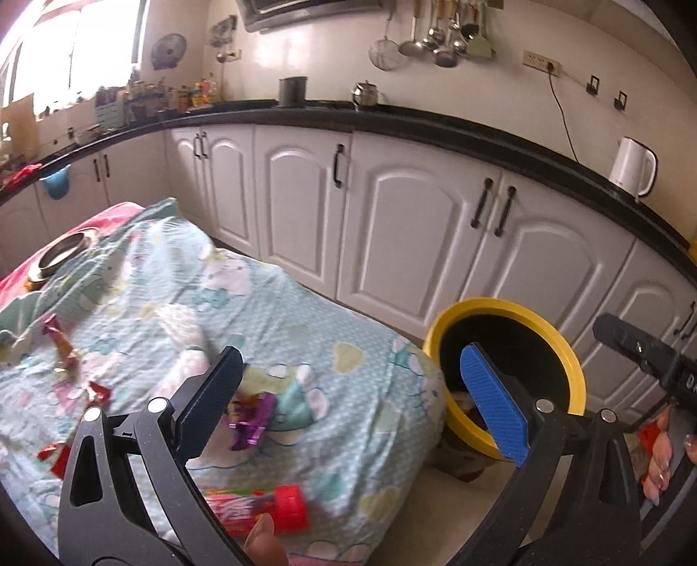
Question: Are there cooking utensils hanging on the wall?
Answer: Yes, several

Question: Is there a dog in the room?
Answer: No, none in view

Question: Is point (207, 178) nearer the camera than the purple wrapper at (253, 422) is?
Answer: no

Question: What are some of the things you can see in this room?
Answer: Cabinets, a counter, hanging utensils, a kettle, a bin, a patterned cloth and wrappers

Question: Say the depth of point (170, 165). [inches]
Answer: 47.9 inches

